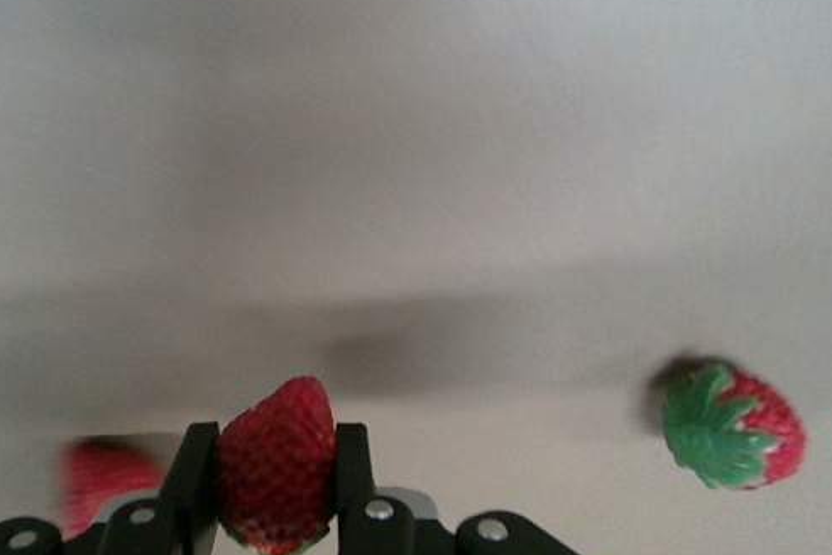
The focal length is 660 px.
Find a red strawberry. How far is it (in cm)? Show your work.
Position in the image: (276, 450)
Edges: (217, 471), (332, 471)
Size in pixels = 332 - 217 = 115 px
Physical size ≈ 2.5 cm
Distance from the camera = focal length · physical size / size in pixels = 660 · 2.5 / 115 = 14.3 cm
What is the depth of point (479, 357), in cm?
19.1
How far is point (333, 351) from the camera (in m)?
0.20
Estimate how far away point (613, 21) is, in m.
0.15
